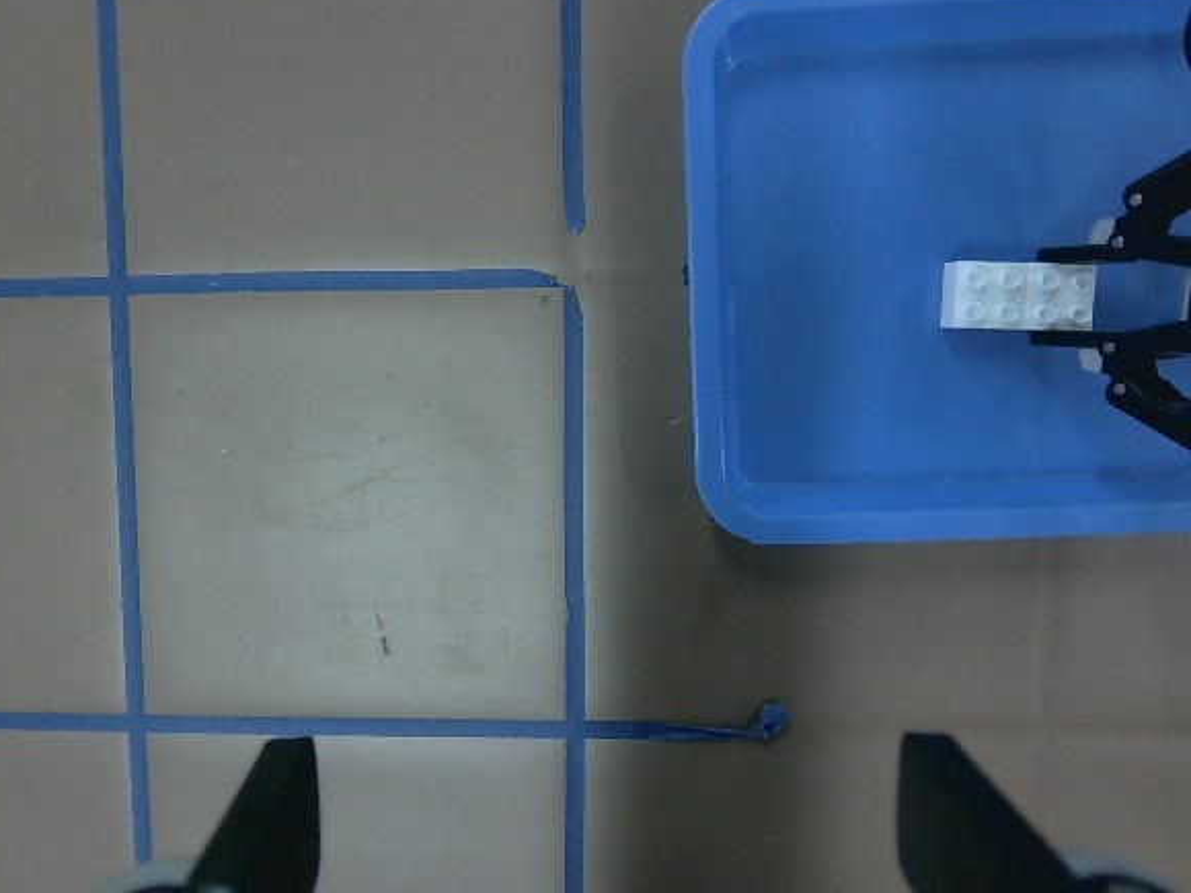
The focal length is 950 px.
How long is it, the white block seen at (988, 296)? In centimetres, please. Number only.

7.0

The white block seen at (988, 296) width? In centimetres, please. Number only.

3.1

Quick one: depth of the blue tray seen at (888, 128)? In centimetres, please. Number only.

47.0

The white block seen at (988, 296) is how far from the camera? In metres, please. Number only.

0.457

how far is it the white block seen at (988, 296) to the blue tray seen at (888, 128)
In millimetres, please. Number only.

96

